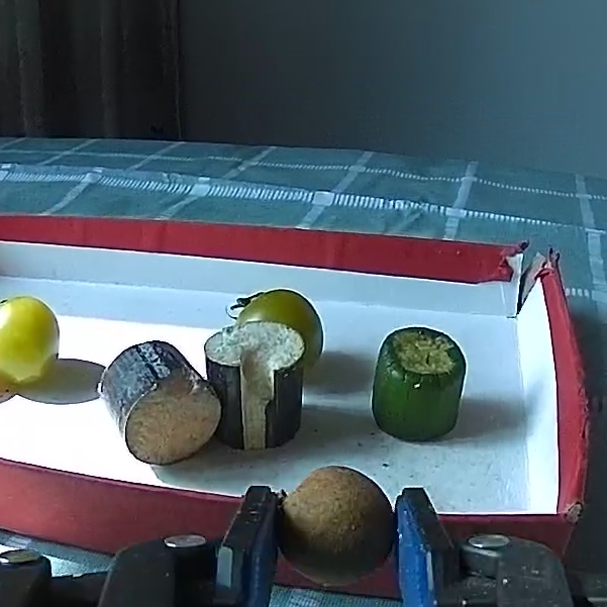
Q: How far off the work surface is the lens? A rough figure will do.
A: Approximately 15 cm.
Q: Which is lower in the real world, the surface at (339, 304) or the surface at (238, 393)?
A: The surface at (339, 304).
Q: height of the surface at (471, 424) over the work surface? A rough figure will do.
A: Approximately 0 cm.
